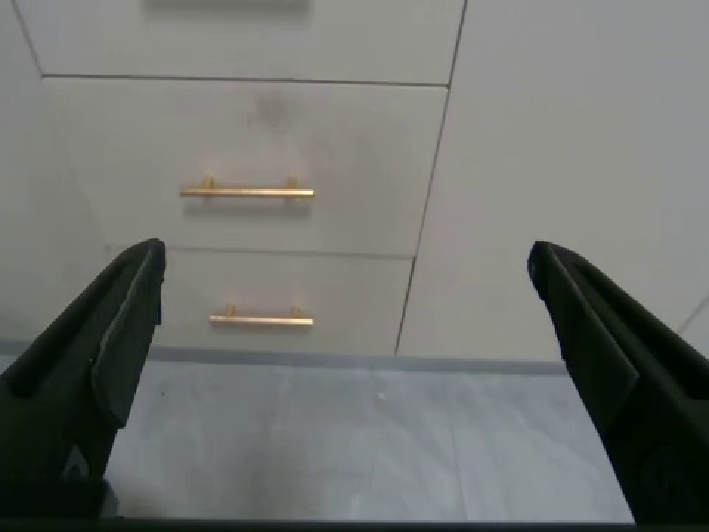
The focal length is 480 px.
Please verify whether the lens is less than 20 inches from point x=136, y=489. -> No
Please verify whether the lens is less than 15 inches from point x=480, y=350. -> No
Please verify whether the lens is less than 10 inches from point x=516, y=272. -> No
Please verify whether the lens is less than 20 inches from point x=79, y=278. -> No
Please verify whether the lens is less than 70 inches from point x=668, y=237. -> Yes
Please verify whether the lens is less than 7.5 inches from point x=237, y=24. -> No
